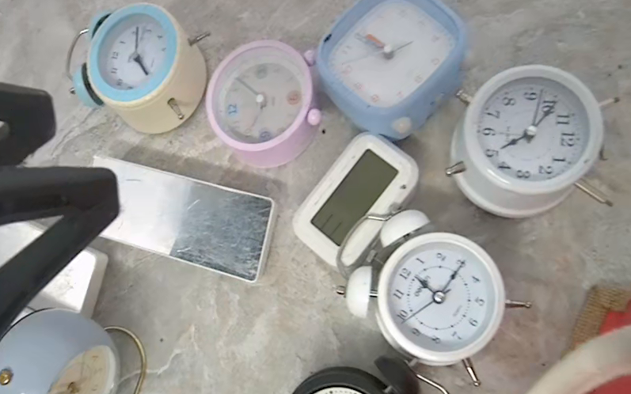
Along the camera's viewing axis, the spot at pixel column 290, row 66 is 42.1 cm out.
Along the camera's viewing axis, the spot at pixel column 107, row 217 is 14.5 cm out.
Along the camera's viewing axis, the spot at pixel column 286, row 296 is 39.9 cm out.
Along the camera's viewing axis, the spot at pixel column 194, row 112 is 45.3 cm out.
